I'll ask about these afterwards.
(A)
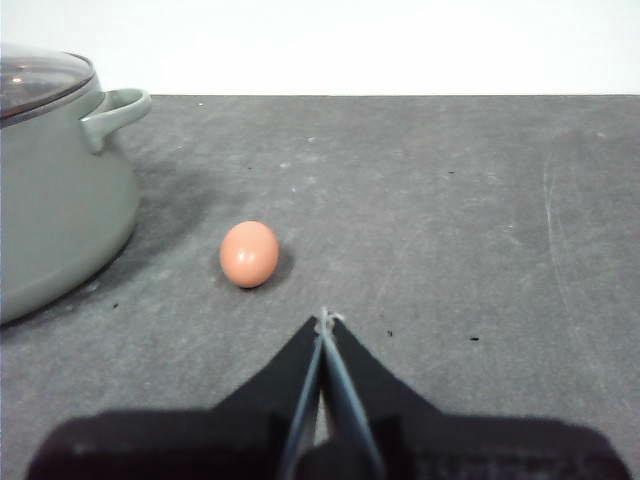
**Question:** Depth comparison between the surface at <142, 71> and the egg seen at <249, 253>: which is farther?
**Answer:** The surface at <142, 71>

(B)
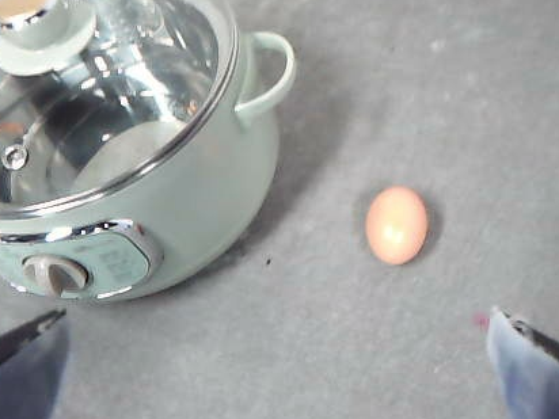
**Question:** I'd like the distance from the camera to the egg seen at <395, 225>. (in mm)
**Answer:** 414mm

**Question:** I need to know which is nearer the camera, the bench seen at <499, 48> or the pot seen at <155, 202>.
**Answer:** The pot

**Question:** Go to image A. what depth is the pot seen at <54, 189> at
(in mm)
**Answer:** 287mm

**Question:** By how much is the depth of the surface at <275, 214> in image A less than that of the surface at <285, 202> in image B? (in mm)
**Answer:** 64mm

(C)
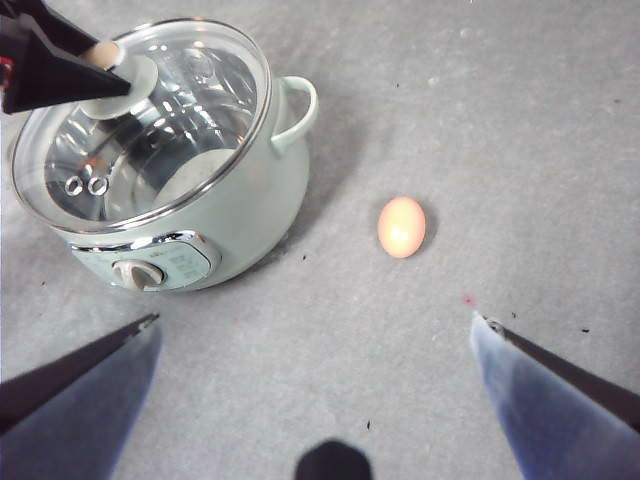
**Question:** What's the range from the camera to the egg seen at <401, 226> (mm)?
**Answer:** 393mm

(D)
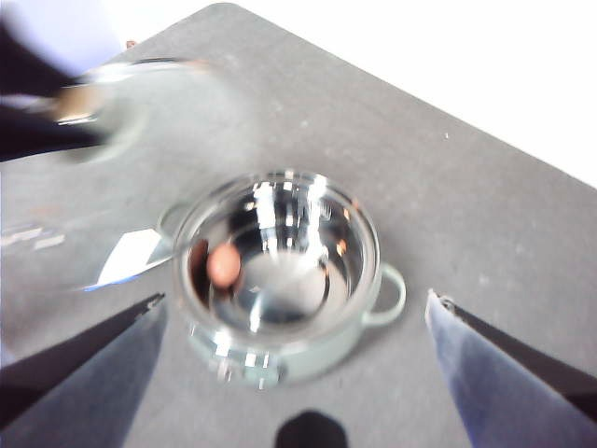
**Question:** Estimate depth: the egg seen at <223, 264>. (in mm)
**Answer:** 519mm

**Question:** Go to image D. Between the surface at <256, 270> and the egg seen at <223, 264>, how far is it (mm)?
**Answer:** 77mm

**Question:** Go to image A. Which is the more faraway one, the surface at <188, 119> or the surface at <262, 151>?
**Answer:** The surface at <188, 119>

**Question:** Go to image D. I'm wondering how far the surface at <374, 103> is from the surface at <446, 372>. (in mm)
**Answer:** 735mm

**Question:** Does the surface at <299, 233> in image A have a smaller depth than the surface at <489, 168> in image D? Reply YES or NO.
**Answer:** YES

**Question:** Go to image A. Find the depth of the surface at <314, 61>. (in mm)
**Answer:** 708mm

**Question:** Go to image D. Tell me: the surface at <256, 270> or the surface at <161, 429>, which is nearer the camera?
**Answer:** The surface at <161, 429>

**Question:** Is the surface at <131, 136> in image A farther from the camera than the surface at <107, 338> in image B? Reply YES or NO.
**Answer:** YES

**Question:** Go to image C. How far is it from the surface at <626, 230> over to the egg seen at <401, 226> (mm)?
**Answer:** 188mm

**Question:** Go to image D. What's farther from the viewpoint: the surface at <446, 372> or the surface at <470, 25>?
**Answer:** The surface at <470, 25>

